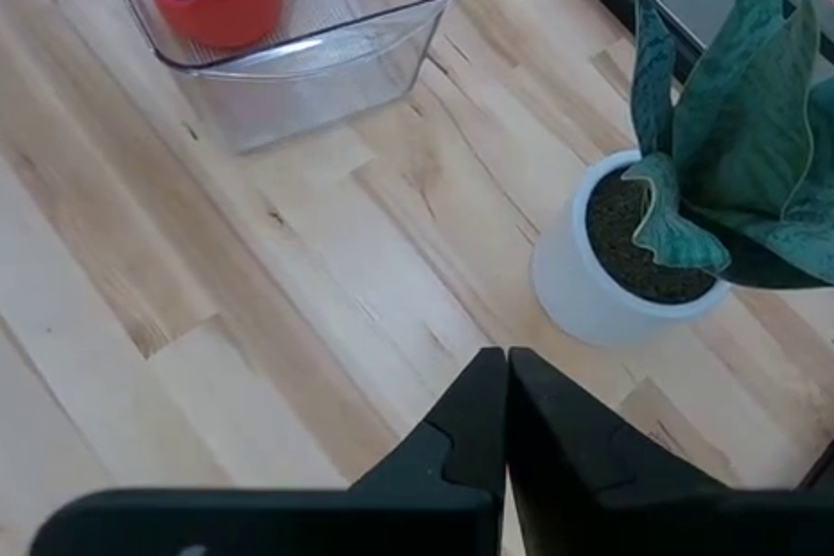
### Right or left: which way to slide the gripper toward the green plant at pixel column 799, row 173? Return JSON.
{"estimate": "right"}

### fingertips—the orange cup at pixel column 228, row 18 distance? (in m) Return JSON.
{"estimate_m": 0.338}

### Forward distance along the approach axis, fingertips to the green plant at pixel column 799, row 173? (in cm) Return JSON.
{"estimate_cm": 9.2}

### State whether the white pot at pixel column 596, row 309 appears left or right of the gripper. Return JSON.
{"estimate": "right"}

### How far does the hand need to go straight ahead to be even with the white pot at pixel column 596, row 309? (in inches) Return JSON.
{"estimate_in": 7.4}

